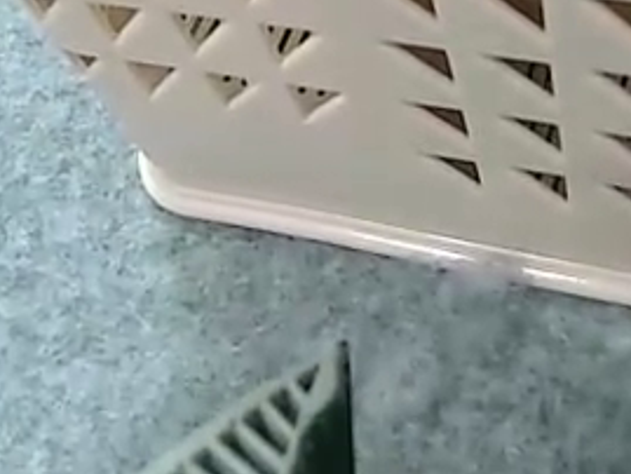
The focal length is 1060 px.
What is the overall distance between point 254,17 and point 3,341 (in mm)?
105

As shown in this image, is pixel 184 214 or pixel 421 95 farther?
pixel 184 214

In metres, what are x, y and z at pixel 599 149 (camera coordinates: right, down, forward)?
(0.044, -0.014, 0.160)

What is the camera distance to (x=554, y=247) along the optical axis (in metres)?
0.195

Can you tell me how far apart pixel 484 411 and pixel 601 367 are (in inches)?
0.92

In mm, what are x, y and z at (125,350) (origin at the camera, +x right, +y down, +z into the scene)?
(-38, 23, 224)

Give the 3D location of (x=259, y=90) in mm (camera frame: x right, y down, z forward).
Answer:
(-9, -25, 182)

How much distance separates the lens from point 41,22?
0.621ft

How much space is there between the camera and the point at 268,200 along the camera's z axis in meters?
0.221

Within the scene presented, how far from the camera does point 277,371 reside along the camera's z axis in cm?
21.1

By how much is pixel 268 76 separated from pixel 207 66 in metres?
0.011

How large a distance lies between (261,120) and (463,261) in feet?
0.161

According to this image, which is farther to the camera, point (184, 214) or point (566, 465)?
point (184, 214)

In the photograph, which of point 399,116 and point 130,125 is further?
point 130,125

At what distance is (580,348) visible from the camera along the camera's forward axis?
0.196 meters

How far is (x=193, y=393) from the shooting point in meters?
0.215

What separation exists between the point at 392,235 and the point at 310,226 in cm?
1.8

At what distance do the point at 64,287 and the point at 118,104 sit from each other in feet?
0.161

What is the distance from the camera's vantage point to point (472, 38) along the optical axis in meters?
0.147

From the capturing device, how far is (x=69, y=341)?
0.229 metres

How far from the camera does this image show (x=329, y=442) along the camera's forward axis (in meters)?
0.114
